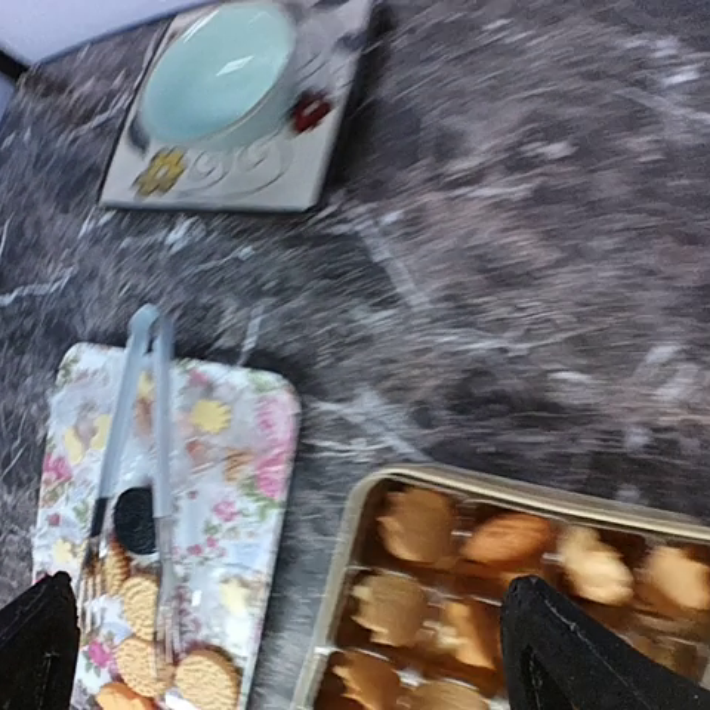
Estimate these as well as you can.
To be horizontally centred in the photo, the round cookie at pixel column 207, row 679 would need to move right.
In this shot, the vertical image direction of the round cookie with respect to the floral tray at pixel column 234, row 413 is down.
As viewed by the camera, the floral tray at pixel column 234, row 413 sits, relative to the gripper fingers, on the left.
